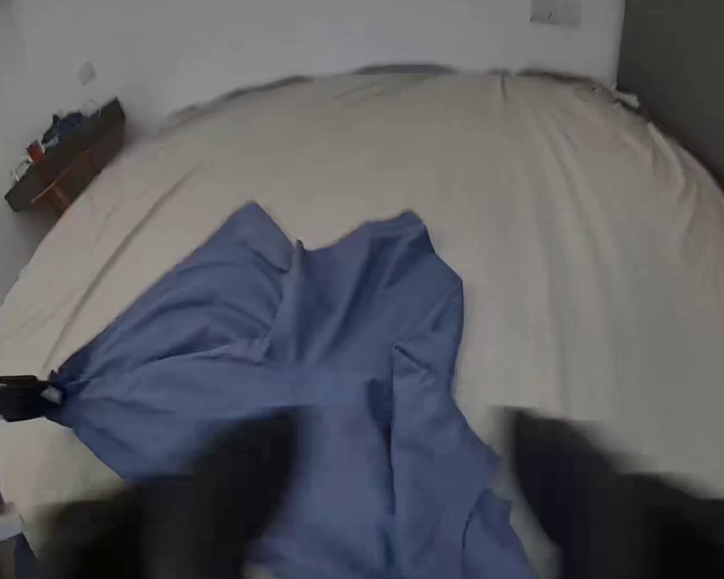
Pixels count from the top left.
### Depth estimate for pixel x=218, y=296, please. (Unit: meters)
0.338 m

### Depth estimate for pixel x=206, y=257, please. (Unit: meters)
0.390 m

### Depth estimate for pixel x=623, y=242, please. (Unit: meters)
0.279 m

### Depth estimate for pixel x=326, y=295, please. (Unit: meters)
0.303 m

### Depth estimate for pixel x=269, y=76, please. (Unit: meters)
0.985 m

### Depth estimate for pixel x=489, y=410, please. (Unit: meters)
0.216 m

